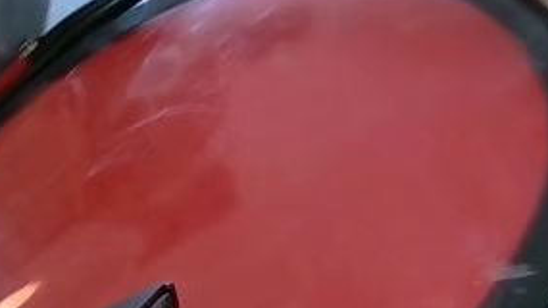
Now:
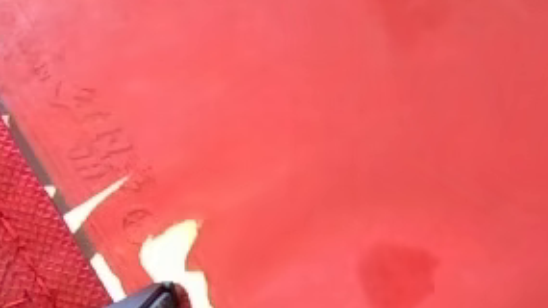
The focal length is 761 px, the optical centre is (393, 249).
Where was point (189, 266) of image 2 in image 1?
out of view
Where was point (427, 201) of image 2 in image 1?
[315, 304]
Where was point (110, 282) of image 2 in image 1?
out of view
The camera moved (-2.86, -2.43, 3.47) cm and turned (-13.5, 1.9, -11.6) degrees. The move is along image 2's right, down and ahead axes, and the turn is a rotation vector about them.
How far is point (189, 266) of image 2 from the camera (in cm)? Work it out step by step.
Match in image 1: out of view, so can't triangulate
Estimated depth ~ 14.2 cm
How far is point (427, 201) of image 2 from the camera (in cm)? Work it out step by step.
Match in image 1: (315, 304)
Lens distortion: small
With the camera's turn undone = (315, 304) rotated by (13.5, -1.9, 11.6) degrees = (297, 105)
Shift in x = 297 - 427 = -130 px
Pixels from centre = 297 - 393 = -96 px
Depth = (focal length * move right - pixels from centre * move ahead) / shift = (761 * (-2.86) - (-96) * 3.47) / (-130) = (-2176.46 - (-333.12)) / (-130) = -1843.34 / (-130) = 14.2 cm
